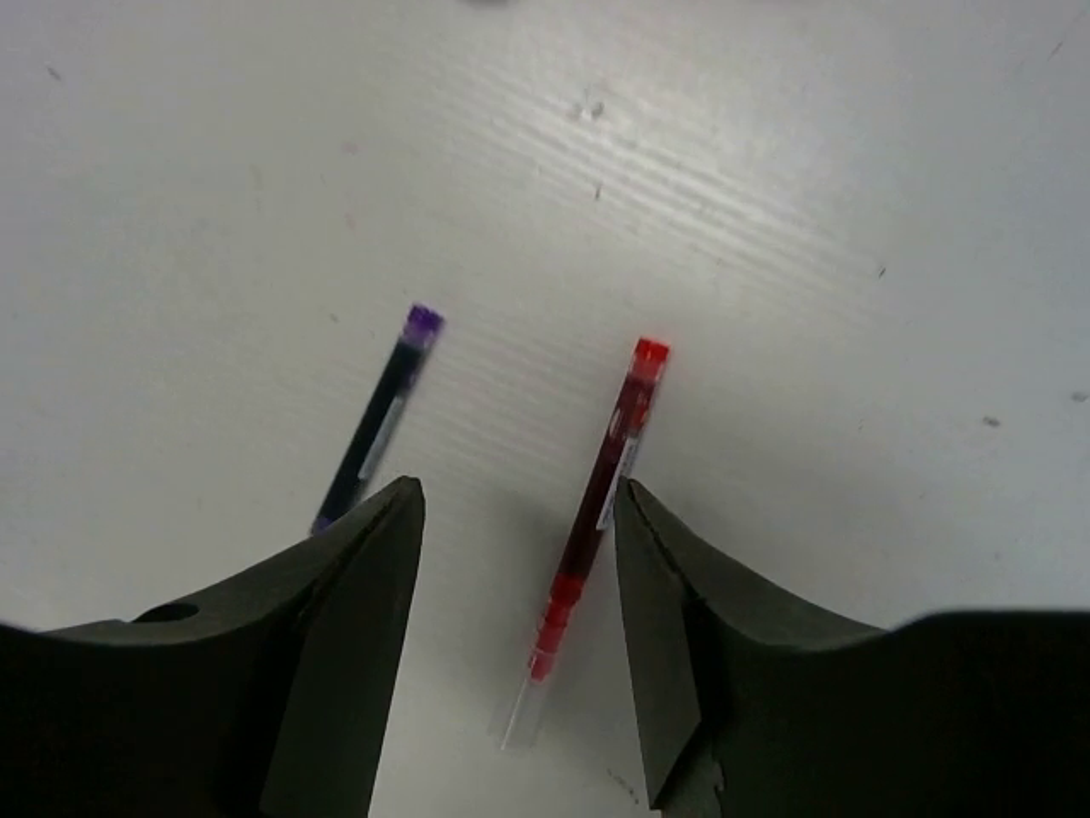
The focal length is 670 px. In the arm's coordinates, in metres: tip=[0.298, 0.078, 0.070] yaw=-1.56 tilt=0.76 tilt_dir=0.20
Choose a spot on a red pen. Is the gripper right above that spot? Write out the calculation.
Red pen: pixel (596, 495)
Going straight down, the gripper lands at: (559, 447)
Offset right in the picture ≈ 0.012 m
Offset up in the picture ≈ -0.014 m
Picture right, in the arm's axes = (cos(yaw), sin(yaw)) = (cos(-1.56), sin(-1.56)) = (0.011, -1.000)
Picture up, in the arm's axes = (-sin(yaw), cos(yaw)) = (1.000, 0.011)
Move = offset right × picture right + offset up × picture up = 0.012 × (0.011, -1.000) + (-0.014) × (1.000, 0.011) = (-0.014, -0.012) m
Target = tip + move = (0.298, 0.078) + (-0.014, -0.012) = (0.284, 0.066) m
Distance to move = √((-0.014)² + (-0.012)²) = 0.018 m
Lined up (within 0.02 m)? 0.018 < 0.02, so yes
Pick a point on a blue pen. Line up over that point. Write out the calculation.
Blue pen: pixel (373, 421)
Going straight down, the gripper lands at: (559, 447)
Offset right in the picture ≈ -0.059 m
Offset up in the picture ≈ 0.007 m
Picture right, in the arm's axes = (cos(yaw), sin(yaw)) = (cos(-1.56), sin(-1.56)) = (0.011, -1.000)
Picture up, in the arm's axes = (-sin(yaw), cos(yaw)) = (1.000, 0.011)
Move = offset right × picture right + offset up × picture up = -0.059 × (0.011, -1.000) + 0.007 × (1.000, 0.011) = (0.006, 0.059) m
Target = tip + move = (0.298, 0.078) + (0.006, 0.059) = (0.304, 0.137) m
Distance to move = √(0.006² + 0.059²) = 0.059 m
Already lined up (within 0.02 m)? 0.059 ≥ 0.02, so no
